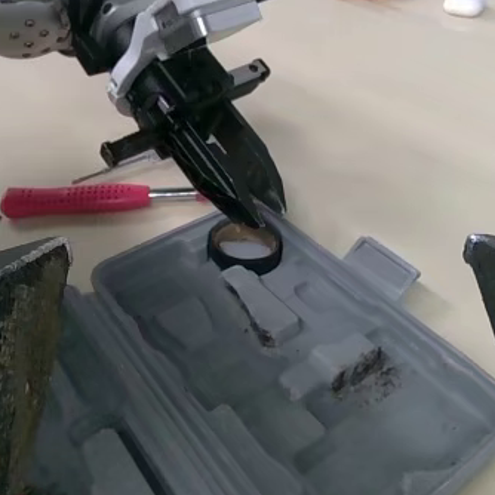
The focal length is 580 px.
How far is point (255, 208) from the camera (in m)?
0.33
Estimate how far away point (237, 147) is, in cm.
35.5
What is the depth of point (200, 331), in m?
0.30
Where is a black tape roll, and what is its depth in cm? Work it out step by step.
Location: (227, 231)
Edge pixels: (207, 244), (282, 250)
Size in pixels = sqrt((282 - 207)^2 + (250 - 244)^2) = 75 px
Real size: about 4.3 cm
Depth = focal length * real size / size in pixels = 580 * 4.3 / 75 = 33.3 cm
